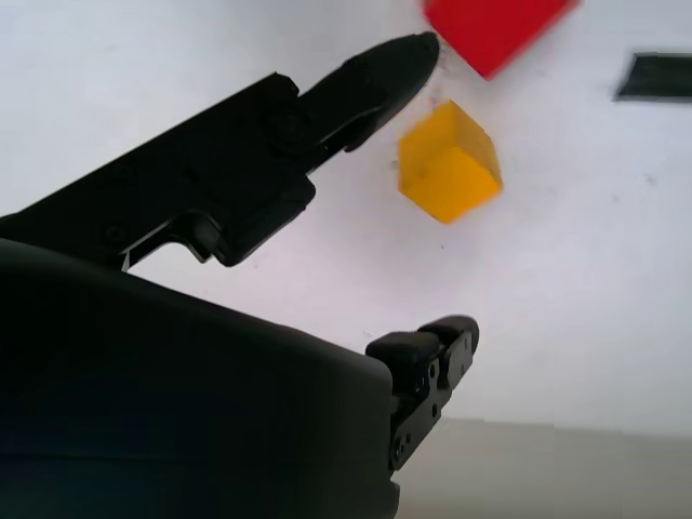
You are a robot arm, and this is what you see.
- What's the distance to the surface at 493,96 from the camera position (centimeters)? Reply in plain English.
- In camera coordinates, the surface at 493,96 has a depth of 25.8 cm.
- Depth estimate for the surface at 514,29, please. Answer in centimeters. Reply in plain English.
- The distance between the lens and the surface at 514,29 is 18.4 cm.
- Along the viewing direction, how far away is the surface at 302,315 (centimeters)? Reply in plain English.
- The depth of the surface at 302,315 is 45.9 cm.
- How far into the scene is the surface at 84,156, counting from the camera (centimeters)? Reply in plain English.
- The distance from the camera to the surface at 84,156 is 32.2 cm.
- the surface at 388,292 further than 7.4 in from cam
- yes
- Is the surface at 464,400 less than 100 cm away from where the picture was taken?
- yes
